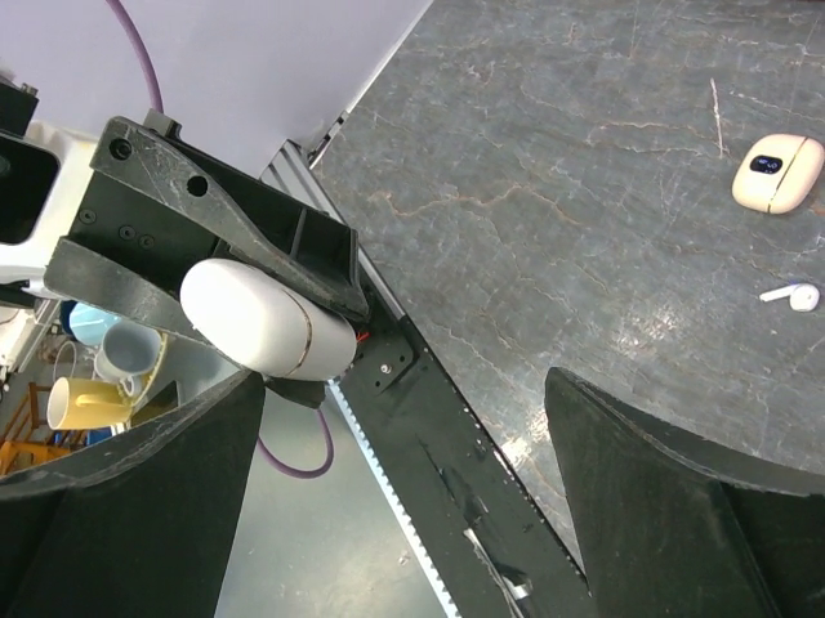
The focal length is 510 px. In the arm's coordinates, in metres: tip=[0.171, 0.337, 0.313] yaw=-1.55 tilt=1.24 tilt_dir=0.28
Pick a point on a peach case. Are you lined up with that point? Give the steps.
Peach case: pixel (777, 173)
Going straight down, the gripper lands at: (639, 425)
Error right in the image ≈ 0.116 m
Error up in the image ≈ 0.161 m
Image right, in the arm's axes = (cos(yaw), sin(yaw)) = (cos(-1.55), sin(-1.55)) = (0.021, -1.000)
Image up, in the arm's axes = (-sin(yaw), cos(yaw)) = (1.000, 0.021)
Move = error right · image right + error up · image up = 0.116 · (0.021, -1.000) + 0.161 · (1.000, 0.021) = (0.163, -0.113) m
Target = tip + move = (0.171, 0.337) + (0.163, -0.113) = (0.334, 0.224) m
Distance to move = √(0.163² + (-0.113)²) = 0.198 m
Lined up (within 0.02 m)? 0.198 ≥ 0.02, so no
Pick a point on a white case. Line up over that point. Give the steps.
White case: pixel (268, 319)
Going straight down, the gripper lands at: (639, 425)
Error right in the image ≈ -0.020 m
Error up in the image ≈ 0.014 m
Image right, in the arm's axes = (cos(yaw), sin(yaw)) = (cos(-1.55), sin(-1.55)) = (0.021, -1.000)
Image up, in the arm's axes = (-sin(yaw), cos(yaw)) = (1.000, 0.021)
Move = error right · image right + error up · image up = -0.020 · (0.021, -1.000) + 0.014 · (1.000, 0.021) = (0.014, 0.020) m
Target = tip + move = (0.171, 0.337) + (0.014, 0.020) = (0.185, 0.357) m
Distance to move = √(0.014² + 0.020²) = 0.024 m
Lined up to begin with (within 0.02 m)? 0.024 ≥ 0.02, so no
